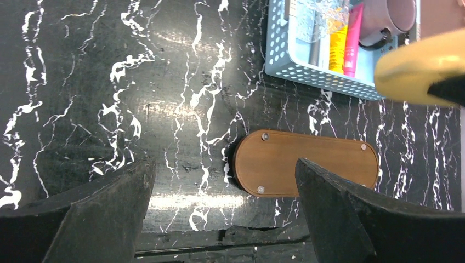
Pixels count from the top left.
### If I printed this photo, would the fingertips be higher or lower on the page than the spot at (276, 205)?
Higher.

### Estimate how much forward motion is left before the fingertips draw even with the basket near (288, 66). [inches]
Approximately 8.2 inches.

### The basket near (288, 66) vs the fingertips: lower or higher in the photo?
Higher.

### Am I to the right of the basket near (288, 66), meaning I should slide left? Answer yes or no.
No.

